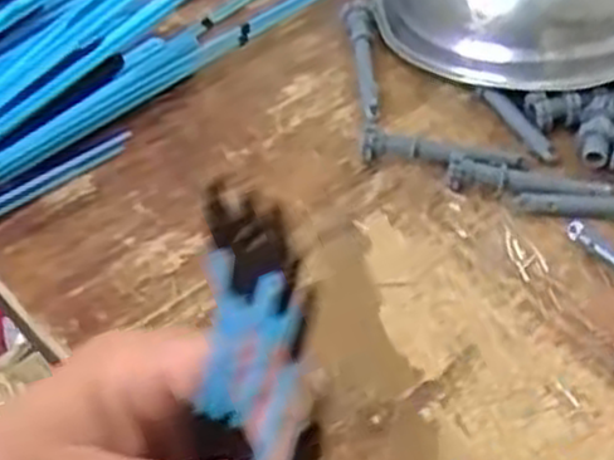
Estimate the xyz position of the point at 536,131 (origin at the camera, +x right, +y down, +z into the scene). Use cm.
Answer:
(13.3, -5.7, 58.1)

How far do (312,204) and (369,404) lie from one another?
5.36 inches

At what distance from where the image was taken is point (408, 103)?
0.620 meters

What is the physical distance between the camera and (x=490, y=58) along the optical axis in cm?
61.2

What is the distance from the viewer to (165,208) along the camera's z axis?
57.4 cm

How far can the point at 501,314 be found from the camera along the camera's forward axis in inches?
19.83

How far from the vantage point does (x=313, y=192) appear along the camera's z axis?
57.2cm

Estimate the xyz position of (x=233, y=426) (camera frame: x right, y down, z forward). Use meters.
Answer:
(-0.018, 0.048, 0.246)

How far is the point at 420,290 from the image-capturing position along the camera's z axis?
1.700 ft

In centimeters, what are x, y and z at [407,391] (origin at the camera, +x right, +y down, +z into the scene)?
(4.8, 7.7, 47.9)

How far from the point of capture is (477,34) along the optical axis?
1.986 ft

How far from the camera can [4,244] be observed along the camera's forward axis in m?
0.566

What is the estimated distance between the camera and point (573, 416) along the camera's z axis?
46.2 cm
